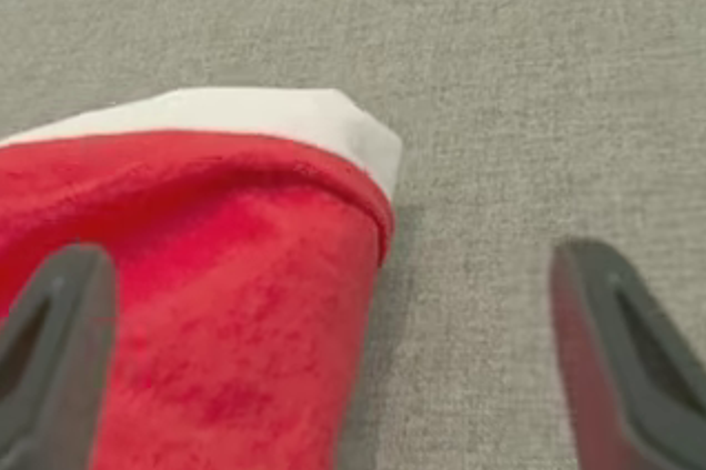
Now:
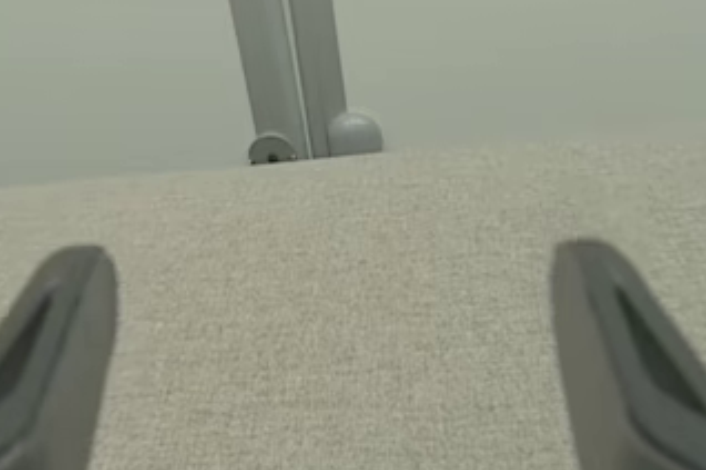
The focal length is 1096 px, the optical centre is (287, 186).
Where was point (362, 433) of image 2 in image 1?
[703, 130]
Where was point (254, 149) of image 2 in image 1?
out of view
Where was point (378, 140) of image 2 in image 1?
out of view
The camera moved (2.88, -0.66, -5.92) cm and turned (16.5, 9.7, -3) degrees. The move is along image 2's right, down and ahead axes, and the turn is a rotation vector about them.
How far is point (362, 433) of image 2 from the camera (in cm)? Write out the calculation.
Match in image 1: (703, 130)
Lens distortion: small
Without the rotation = (703, 130) rotated by (-16.5, -9.7, 3) degrees = (504, 463)
Shift in x = 504 − 362 = 142 px
Pixels from centre = 504 − 287 = 217 px
Depth = (focal length × move right − pixels from centre × move ahead) ÷ shift = (1096 × 2.88 − 217 × (-5.92)) ÷ 142 = (3156.48 − (-1284.64)) ÷ 142 = 4441.12 ÷ 142 = 31.3 cm
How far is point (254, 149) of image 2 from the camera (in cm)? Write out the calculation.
Match in image 1: out of view, so can't triangulate
Depth by eye ≈ 84.1 cm
